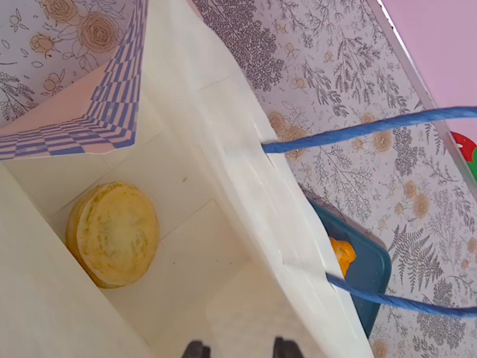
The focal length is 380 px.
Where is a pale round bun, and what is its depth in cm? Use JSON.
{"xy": [111, 231], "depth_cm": 34.8}
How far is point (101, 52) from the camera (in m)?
0.397
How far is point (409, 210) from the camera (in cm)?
61.6
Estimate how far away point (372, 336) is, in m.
0.583
